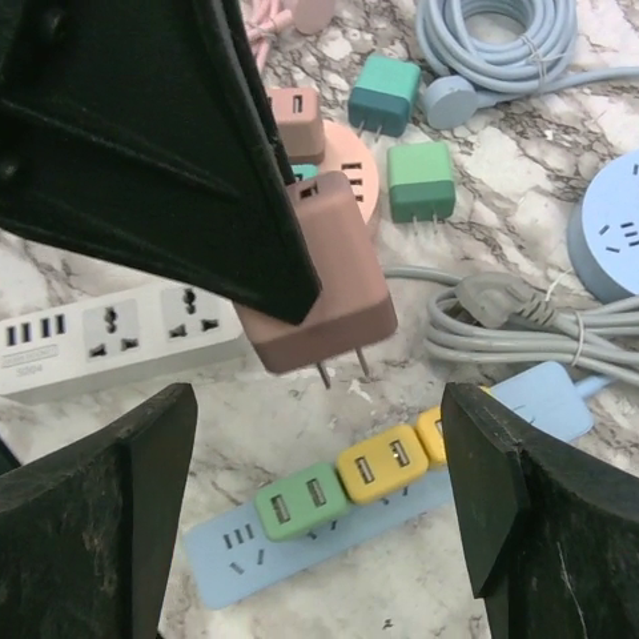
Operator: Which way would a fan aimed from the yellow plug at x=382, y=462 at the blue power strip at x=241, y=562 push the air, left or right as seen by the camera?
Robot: Left
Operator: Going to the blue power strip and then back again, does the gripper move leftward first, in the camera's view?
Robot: Yes
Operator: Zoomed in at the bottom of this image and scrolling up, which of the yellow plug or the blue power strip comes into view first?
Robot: The blue power strip
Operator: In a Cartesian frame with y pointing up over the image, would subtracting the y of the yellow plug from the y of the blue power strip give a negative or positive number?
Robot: Negative
